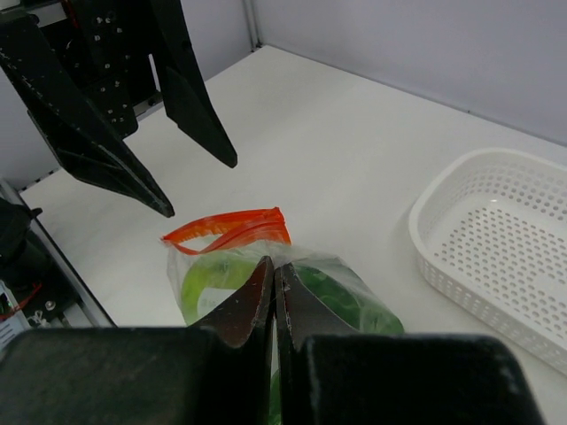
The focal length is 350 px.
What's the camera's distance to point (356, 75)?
0.813 metres.
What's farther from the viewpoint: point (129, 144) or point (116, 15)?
Point (129, 144).
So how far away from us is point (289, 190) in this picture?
0.598 metres.
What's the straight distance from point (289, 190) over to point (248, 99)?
0.313 metres.
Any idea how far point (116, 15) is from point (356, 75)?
0.704 metres.
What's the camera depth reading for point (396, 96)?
0.741 metres.
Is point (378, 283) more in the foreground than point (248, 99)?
Yes.
